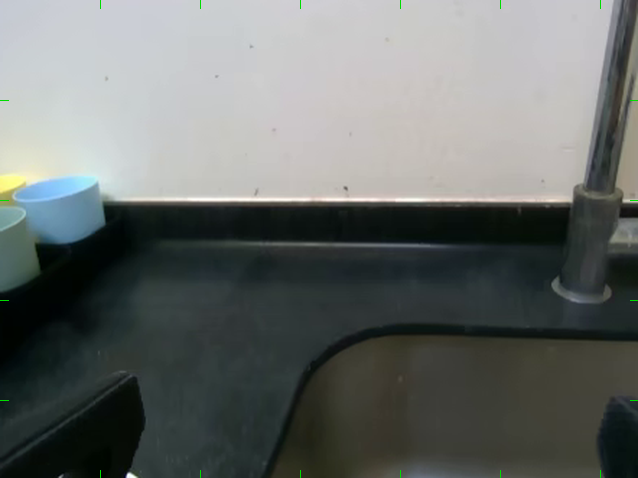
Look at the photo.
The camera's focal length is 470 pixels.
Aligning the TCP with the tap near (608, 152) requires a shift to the right.
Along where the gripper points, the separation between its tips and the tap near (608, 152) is 28.5 cm.
